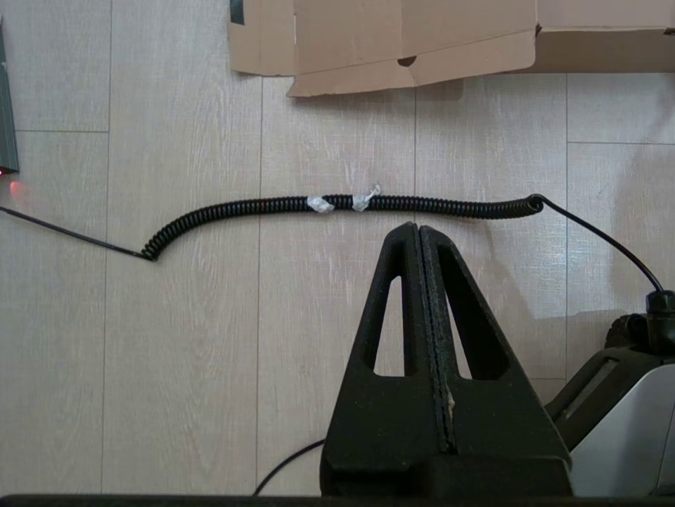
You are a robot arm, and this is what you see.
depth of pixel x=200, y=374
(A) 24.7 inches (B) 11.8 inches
A
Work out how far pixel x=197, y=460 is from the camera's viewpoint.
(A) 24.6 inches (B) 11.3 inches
A
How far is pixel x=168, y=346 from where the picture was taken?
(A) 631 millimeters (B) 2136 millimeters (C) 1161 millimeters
A
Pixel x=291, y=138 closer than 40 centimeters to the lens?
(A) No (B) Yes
A
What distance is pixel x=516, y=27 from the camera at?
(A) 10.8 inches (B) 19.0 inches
B
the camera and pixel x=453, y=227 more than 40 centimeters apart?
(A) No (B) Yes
B
